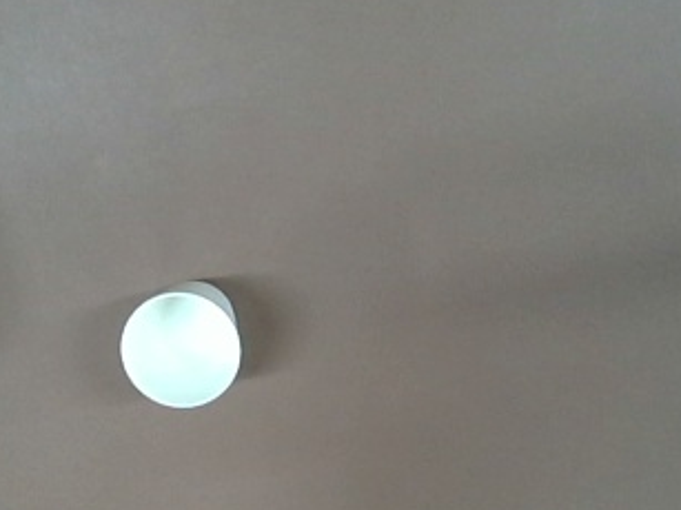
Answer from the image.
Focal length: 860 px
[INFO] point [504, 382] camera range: 640 millimeters
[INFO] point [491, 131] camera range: 608 millimeters
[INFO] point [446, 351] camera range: 634 millimeters
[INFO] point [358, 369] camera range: 633 millimeters
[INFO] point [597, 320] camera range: 636 millimeters
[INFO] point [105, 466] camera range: 636 millimeters
